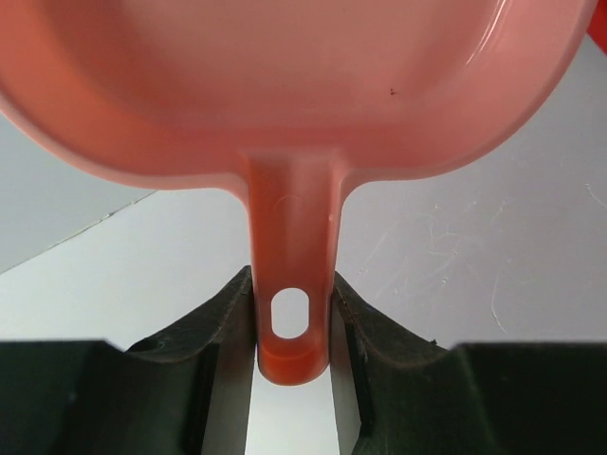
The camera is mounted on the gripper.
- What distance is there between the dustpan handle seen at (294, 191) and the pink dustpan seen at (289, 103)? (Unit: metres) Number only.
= 0.032
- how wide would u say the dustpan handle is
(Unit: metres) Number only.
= 0.025
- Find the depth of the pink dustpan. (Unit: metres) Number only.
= 0.117
